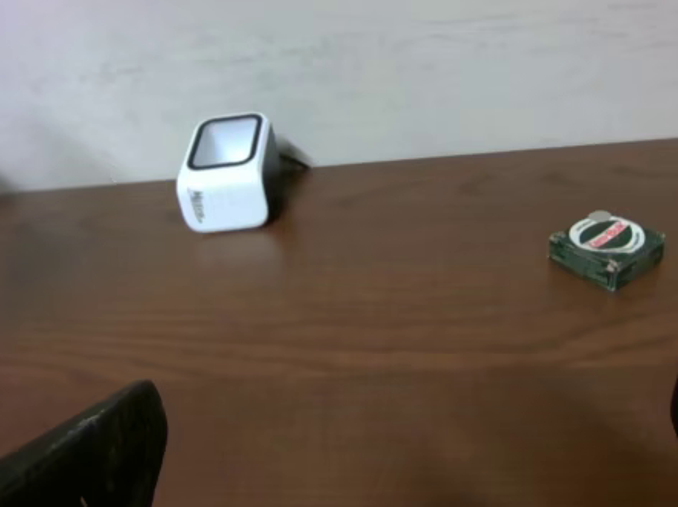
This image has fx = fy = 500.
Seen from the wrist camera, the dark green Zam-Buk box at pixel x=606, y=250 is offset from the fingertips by 149 mm to the right.
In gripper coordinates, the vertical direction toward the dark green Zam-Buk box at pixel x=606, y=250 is down.
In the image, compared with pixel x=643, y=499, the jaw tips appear higher.
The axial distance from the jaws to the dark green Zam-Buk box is 265 mm.
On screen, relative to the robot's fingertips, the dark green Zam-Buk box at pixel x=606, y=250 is higher.
